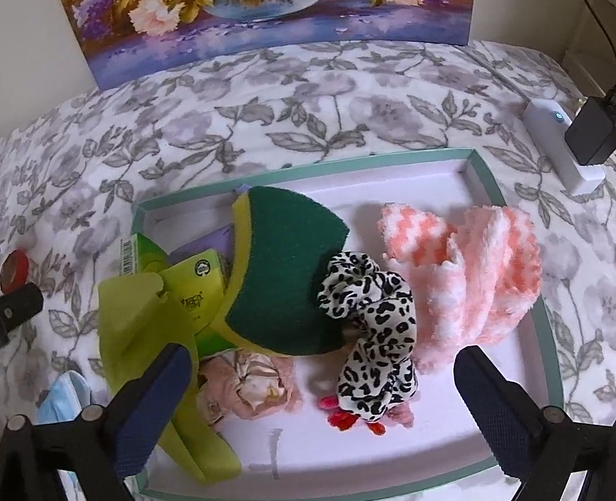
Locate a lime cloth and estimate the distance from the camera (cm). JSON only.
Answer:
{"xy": [144, 317], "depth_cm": 16.2}

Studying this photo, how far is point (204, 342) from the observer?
6.97 inches

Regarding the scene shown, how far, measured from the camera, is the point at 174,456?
0.540ft

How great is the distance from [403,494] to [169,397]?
0.14m

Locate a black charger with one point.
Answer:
[596,129]

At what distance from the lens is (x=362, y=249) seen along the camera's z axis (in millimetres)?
234

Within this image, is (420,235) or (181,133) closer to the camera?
(420,235)

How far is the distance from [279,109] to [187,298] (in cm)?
21.9

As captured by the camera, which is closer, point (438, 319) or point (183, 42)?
point (438, 319)

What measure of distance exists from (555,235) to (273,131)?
29.0 centimetres

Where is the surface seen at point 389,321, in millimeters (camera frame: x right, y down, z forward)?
(39, 34, 148)

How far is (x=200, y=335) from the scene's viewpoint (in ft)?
0.58

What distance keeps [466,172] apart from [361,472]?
9.98 inches

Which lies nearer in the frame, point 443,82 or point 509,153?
point 509,153

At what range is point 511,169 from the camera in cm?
25.5

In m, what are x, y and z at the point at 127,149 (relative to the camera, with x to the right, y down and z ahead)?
(-0.205, -0.114, 0.303)

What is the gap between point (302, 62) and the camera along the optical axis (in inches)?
13.84

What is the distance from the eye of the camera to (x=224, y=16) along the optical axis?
0.34m

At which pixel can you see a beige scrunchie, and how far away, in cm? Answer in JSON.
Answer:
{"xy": [247, 384], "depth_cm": 18.4}

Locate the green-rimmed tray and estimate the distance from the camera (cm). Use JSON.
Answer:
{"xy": [493, 184], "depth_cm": 21.8}

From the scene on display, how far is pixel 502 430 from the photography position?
0.07 meters

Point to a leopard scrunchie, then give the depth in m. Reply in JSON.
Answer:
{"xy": [370, 332], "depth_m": 0.150}

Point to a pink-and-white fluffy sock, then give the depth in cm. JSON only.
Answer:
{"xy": [474, 271], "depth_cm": 17.1}
